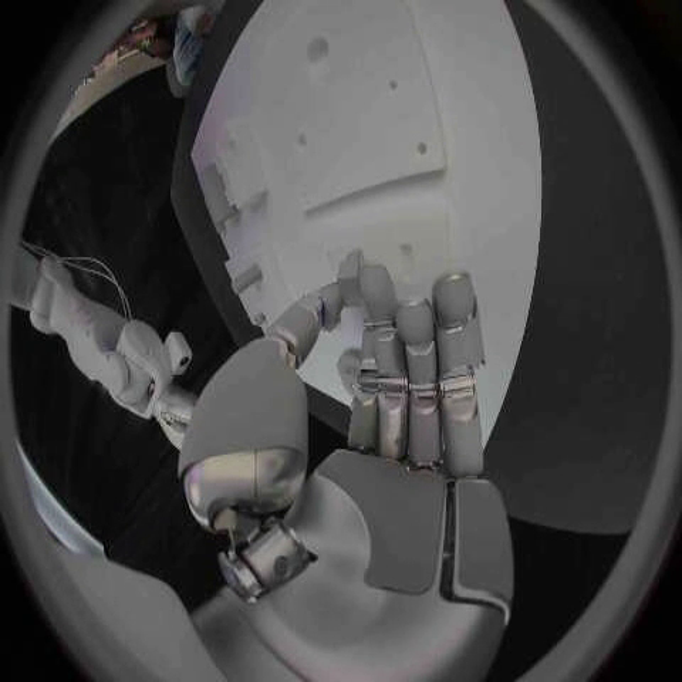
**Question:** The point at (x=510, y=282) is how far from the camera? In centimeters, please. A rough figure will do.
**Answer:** 8cm

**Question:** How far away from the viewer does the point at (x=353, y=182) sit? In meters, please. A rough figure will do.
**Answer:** 0.11m

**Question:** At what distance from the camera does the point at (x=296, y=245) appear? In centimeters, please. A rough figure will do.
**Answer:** 17cm

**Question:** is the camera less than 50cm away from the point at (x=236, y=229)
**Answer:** yes

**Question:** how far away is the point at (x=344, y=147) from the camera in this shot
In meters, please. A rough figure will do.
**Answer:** 0.10m

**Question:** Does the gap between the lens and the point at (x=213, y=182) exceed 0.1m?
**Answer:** yes

